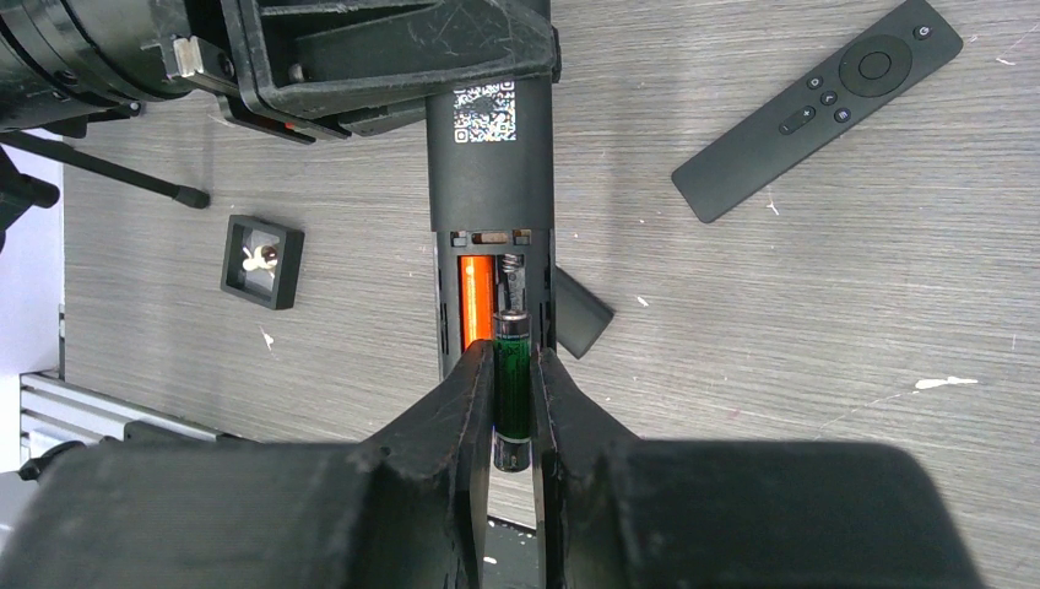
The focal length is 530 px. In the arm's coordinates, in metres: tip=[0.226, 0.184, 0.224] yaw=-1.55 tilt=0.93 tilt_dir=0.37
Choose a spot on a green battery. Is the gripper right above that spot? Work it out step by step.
Green battery: pixel (510, 444)
Spot straight below the gripper: (655, 313)
Gap right in the image ≈ 0.006 m (measured in the arm's xy plane; from this camera angle, the point appears left of the landing spot)
Gap up in the image ≈ -0.022 m
Image right, in the arm's axes = (cos(yaw), sin(yaw)) = (cos(-1.55), sin(-1.55)) = (0.021, -1.000)
Image up, in the arm's axes = (-sin(yaw), cos(yaw)) = (1.000, 0.021)
Move = gap right · image right + gap up · image up = 0.006 · (0.021, -1.000) + (-0.022) · (1.000, 0.021) = (-0.022, -0.006) m
New position = tip + move = (0.226, 0.184) + (-0.022, -0.006) = (0.204, 0.178) m
Length of the move = √((-0.022)² + (-0.006)²) = 0.023 m
Lined up (within 0.02 m)? 0.023 ≥ 0.02, so no
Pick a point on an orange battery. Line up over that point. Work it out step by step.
Orange battery: pixel (475, 264)
Spot straight below the gripper: (655, 313)
Gap right in the image ≈ -0.018 m
Gap up in the image ≈ 0.025 m
Image right, in the arm's axes = (cos(yaw), sin(yaw)) = (cos(-1.55), sin(-1.55)) = (0.021, -1.000)
Image up, in the arm's axes = (-sin(yaw), cos(yaw)) = (1.000, 0.021)
Move = gap right · image right + gap up · image up = -0.018 · (0.021, -1.000) + 0.025 · (1.000, 0.021) = (0.025, 0.019) m
New position = tip + move = (0.226, 0.184) + (0.025, 0.019) = (0.251, 0.203) m
Length of the move = √(0.025² + 0.019²) = 0.031 m
Already lined up (within 0.02 m)? 0.031 ≥ 0.02, so no
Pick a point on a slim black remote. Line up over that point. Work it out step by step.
Slim black remote: pixel (911, 43)
Spot straight below the gripper: (655, 313)
Gap right in the image ≈ 0.132 m
Gap up in the image ≈ 0.143 m
Image right, in the arm's axes = (cos(yaw), sin(yaw)) = (cos(-1.55), sin(-1.55)) = (0.021, -1.000)
Image up, in the arm's axes = (-sin(yaw), cos(yaw)) = (1.000, 0.021)
Move = gap right · image right + gap up · image up = 0.132 · (0.021, -1.000) + 0.143 · (1.000, 0.021) = (0.146, -0.129) m
New position = tip + move = (0.226, 0.184) + (0.146, -0.129) = (0.372, 0.055) m
Length of the move = √(0.146² + (-0.129)²) = 0.195 m
Already lined up (within 0.02 m)? 0.195 ≥ 0.02, so no
